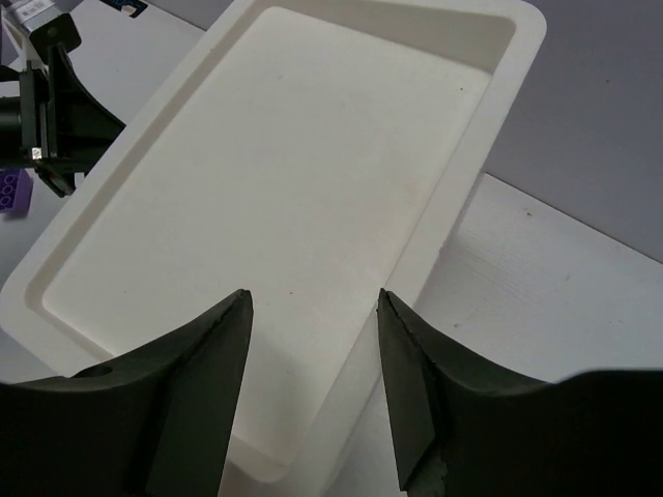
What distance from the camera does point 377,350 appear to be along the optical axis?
158mm

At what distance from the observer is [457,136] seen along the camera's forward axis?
0.729 ft

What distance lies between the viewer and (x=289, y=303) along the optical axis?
200 mm

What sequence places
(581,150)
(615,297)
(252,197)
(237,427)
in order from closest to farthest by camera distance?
(237,427) → (252,197) → (581,150) → (615,297)

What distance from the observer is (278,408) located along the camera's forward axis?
7.21 inches

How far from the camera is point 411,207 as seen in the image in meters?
0.210

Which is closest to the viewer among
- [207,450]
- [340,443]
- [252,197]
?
[207,450]

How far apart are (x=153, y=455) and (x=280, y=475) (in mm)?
94

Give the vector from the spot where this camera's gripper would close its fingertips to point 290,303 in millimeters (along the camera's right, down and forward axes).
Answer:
(-14, 8, 50)

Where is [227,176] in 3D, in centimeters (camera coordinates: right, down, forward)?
(-5.9, -4.4, 23.0)

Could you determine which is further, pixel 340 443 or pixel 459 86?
pixel 459 86

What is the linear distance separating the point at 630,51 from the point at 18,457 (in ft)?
1.250

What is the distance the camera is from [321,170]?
0.737 ft

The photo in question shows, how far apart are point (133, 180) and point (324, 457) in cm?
18.7

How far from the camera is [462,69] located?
23.8cm

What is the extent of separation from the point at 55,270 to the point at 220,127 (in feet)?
0.399

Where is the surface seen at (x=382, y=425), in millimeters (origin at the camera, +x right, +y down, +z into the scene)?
(50, 166, 394)

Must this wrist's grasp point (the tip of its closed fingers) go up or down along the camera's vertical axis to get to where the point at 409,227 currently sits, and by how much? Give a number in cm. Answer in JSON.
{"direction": "up", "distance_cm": 3.0}

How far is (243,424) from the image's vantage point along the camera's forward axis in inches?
7.20

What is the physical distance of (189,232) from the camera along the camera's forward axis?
22.0 centimetres

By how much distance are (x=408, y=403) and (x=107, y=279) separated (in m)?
0.184

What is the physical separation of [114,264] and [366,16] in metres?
0.209

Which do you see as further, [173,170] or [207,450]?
[173,170]

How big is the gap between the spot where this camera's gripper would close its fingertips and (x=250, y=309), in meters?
0.024

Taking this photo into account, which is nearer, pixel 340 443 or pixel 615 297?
pixel 340 443

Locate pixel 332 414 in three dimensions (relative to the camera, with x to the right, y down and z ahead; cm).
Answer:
(0.0, 6.0, 15.1)

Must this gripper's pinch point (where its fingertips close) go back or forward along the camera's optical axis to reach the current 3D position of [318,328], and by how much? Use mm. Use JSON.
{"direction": "forward", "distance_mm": 44}
